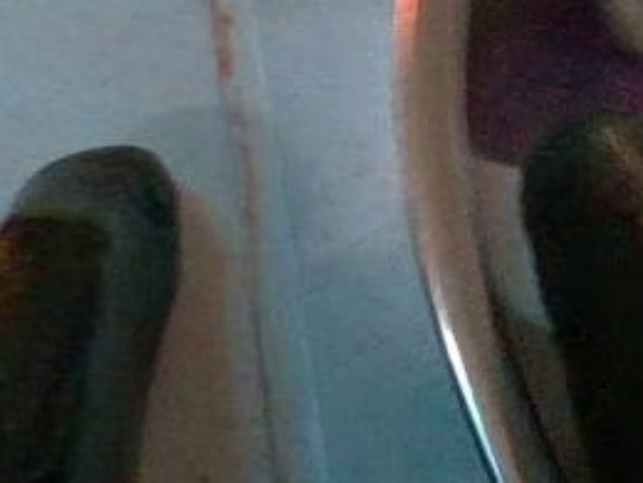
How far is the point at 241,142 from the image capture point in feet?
0.381

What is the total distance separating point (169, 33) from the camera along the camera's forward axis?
124 mm

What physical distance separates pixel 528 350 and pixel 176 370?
34mm

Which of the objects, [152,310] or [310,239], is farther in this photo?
[310,239]

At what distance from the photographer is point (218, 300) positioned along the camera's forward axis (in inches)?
4.18

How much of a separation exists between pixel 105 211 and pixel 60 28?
0.047 m

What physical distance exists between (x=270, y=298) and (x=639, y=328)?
0.142 ft

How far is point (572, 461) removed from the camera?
3.43 inches

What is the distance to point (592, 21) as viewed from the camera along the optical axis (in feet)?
0.452

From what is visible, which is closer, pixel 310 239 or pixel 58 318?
pixel 58 318

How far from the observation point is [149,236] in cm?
8.3

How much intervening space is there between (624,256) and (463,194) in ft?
0.062

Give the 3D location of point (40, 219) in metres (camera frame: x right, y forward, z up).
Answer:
(-0.022, 0.078, 0.002)

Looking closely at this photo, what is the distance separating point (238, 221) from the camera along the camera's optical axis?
109 mm

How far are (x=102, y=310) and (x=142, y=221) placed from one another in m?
0.013

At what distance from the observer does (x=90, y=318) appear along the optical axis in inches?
2.79

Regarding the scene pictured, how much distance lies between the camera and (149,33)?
0.404ft

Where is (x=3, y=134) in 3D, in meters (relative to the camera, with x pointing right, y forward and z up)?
(-0.035, 0.107, 0.012)

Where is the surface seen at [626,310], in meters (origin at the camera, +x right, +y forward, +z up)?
(0.023, 0.077, -0.005)
